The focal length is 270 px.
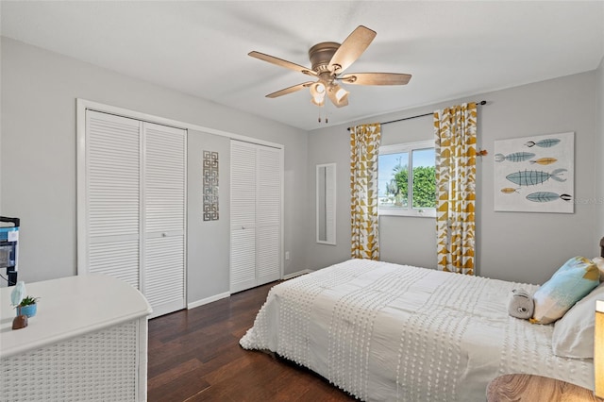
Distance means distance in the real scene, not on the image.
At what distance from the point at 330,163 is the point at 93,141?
316cm

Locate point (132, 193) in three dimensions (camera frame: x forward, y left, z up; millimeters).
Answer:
(2871, 1778, 74)

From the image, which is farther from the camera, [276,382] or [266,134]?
[266,134]

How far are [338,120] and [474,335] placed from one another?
3474 mm

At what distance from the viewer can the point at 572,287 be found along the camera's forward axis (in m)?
1.55

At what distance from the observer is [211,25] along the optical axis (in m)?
1.97

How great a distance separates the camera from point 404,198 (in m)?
3.83

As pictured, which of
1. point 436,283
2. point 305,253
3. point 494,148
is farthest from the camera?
point 305,253

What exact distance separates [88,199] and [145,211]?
526mm

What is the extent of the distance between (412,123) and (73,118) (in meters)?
3.80

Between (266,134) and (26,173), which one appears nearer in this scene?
(26,173)

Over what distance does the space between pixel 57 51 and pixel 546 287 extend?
414 centimetres

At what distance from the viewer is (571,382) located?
1.22 m

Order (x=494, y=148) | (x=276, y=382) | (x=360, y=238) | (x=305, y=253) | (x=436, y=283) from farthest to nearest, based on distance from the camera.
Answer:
(x=305, y=253) > (x=360, y=238) > (x=494, y=148) > (x=436, y=283) > (x=276, y=382)

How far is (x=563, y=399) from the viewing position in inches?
39.9

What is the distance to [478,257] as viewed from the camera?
3.21 m

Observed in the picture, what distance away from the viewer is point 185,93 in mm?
3258

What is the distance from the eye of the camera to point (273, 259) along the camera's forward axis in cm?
436

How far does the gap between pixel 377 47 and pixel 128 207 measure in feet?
9.27

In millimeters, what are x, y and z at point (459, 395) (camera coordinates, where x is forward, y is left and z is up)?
(1436, -825, -1023)

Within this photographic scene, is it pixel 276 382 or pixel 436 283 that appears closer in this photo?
pixel 276 382

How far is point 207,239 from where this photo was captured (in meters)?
3.52

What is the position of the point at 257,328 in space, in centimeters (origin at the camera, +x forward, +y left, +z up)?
(240, 39, -112)
